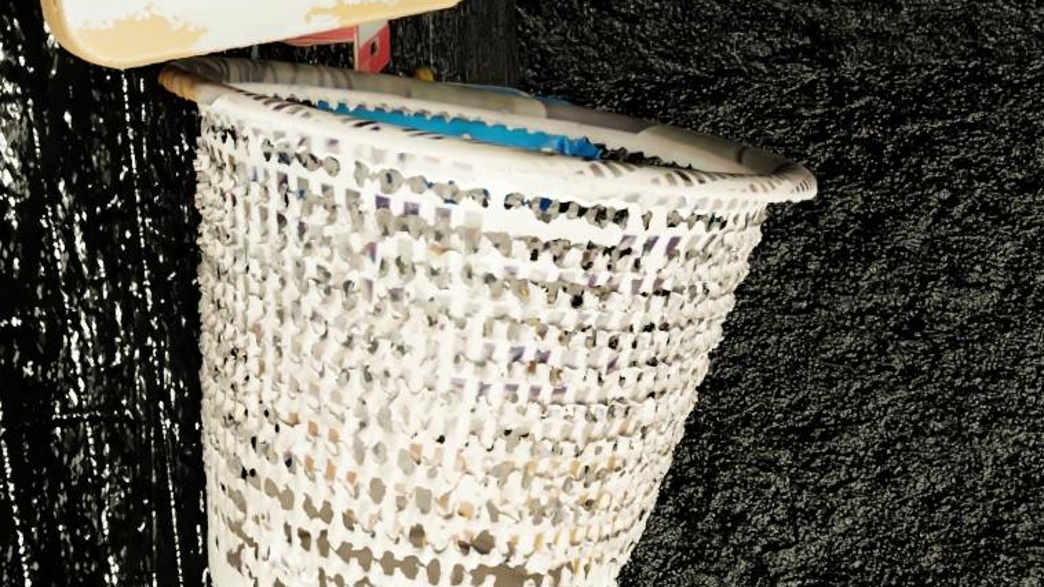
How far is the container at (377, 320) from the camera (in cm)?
61.3
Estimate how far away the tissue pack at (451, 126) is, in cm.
60.7
